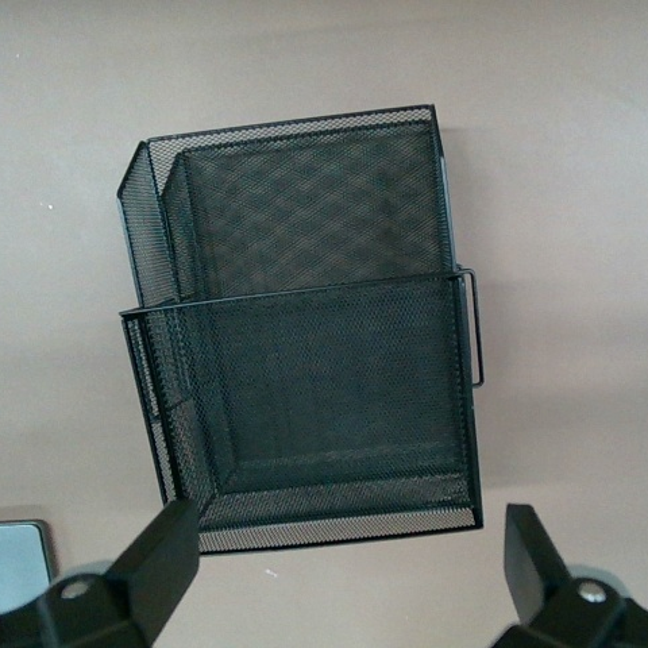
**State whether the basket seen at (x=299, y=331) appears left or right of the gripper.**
left

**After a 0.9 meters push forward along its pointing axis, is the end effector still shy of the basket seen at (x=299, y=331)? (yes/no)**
No.

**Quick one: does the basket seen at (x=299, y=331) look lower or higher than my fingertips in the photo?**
Higher.

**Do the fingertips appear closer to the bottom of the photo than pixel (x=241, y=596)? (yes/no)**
No.

